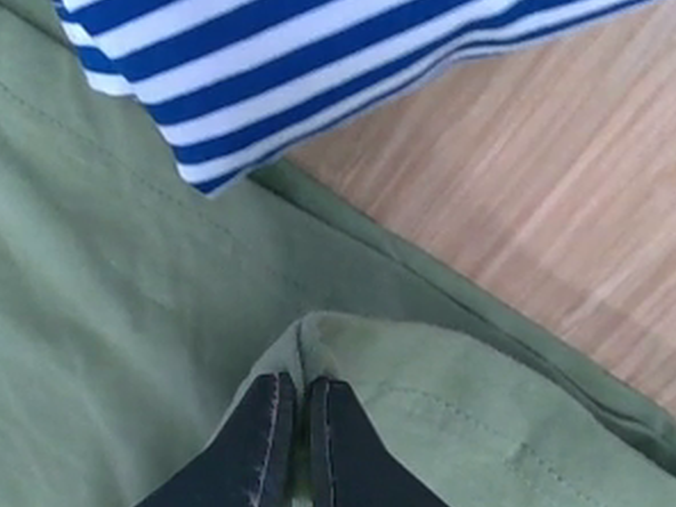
The estimated depth of point (645, 323) from the camera is 19 centimetres.
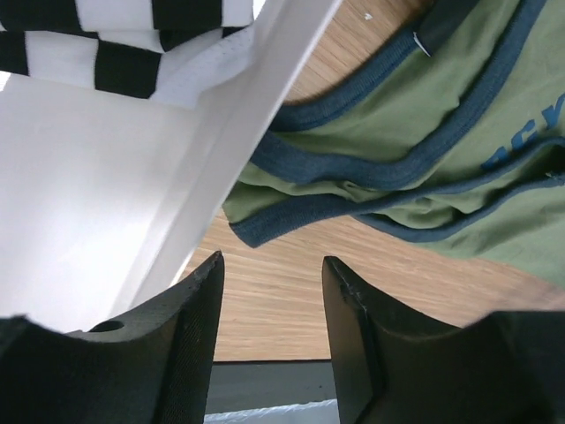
The estimated depth of point (65, 278) from the camera is 18 centimetres.
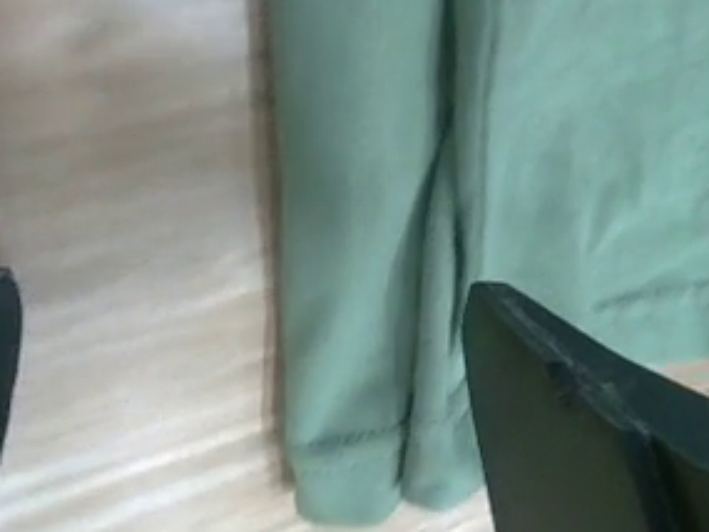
The estimated depth of point (662, 142) from the camera is 22 centimetres.
